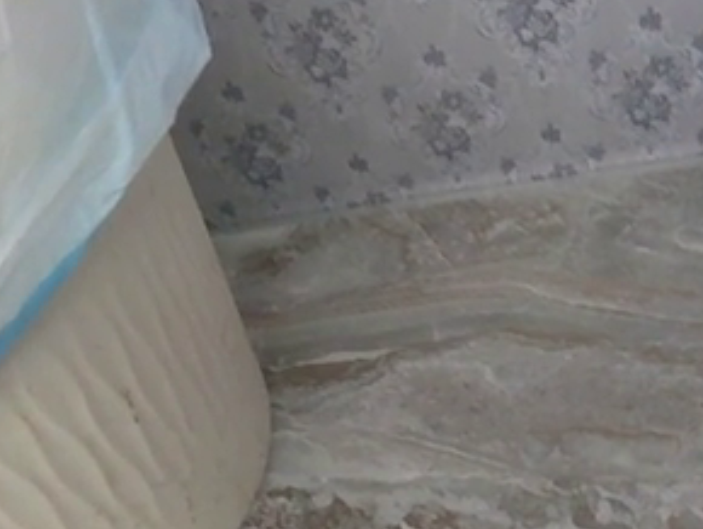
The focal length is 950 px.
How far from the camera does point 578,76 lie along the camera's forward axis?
20.77 inches

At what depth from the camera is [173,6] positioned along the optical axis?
0.935 ft

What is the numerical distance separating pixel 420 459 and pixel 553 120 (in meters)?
0.223

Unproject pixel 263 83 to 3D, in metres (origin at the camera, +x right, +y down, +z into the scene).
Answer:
(-0.049, -0.101, 0.541)

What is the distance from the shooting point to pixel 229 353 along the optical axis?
415mm

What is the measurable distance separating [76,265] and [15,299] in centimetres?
2.0

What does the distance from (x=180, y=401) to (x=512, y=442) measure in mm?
158

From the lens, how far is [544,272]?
0.503 meters

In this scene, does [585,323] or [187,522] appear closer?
[187,522]

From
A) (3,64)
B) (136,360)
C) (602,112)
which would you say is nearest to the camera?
(3,64)

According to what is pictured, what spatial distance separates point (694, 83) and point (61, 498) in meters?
0.397

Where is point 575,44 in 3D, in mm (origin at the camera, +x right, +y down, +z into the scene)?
(122, -118, 514)

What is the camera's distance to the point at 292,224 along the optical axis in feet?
1.899

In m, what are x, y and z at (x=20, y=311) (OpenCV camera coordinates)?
(-0.091, 0.013, 0.264)

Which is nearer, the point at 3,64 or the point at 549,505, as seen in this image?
the point at 3,64

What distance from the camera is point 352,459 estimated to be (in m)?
0.449

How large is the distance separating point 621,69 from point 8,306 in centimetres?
37.7

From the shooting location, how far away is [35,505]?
1.068 ft

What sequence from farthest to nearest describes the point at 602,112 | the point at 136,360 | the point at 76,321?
the point at 602,112 → the point at 136,360 → the point at 76,321

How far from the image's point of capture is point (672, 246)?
49.3cm

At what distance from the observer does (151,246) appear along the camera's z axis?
0.337 meters

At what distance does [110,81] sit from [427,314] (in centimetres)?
27.6

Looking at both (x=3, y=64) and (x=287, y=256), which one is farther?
(x=287, y=256)
